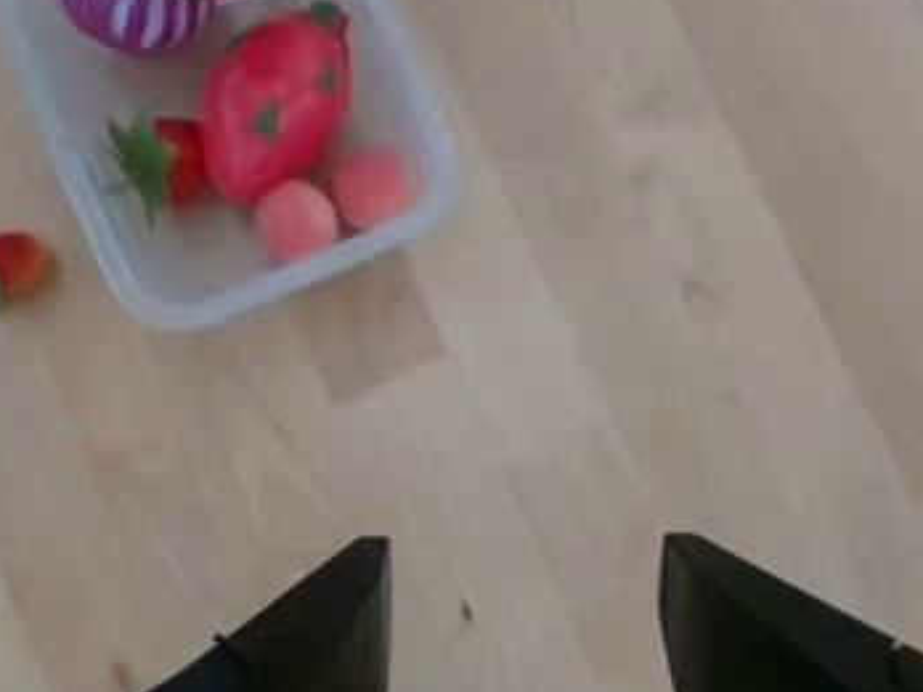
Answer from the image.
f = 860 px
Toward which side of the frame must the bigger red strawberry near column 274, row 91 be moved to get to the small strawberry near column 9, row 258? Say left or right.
Left
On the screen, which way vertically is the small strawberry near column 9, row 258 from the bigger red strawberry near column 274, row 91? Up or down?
Down
